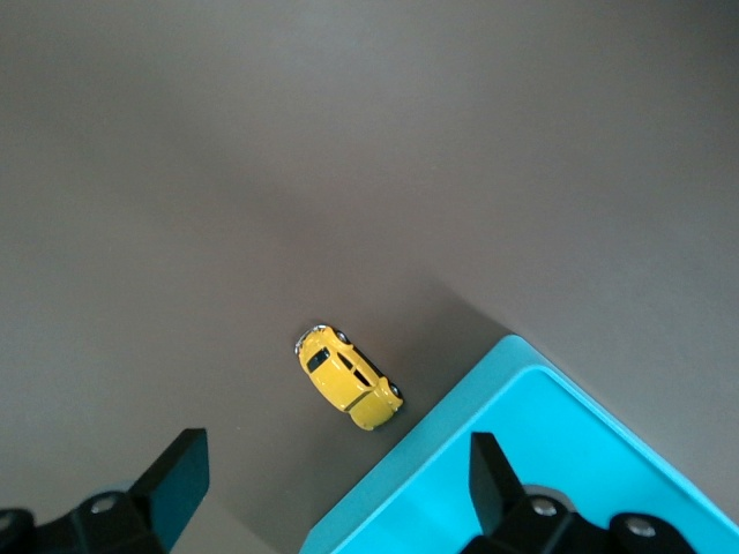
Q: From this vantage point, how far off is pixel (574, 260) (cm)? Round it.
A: 37 cm.
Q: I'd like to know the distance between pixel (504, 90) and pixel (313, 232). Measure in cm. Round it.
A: 20 cm.
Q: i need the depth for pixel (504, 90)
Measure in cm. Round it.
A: 35 cm.
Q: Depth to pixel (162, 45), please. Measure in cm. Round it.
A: 38 cm.
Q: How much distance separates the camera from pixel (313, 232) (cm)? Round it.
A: 40 cm.
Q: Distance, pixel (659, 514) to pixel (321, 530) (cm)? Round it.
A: 31 cm.
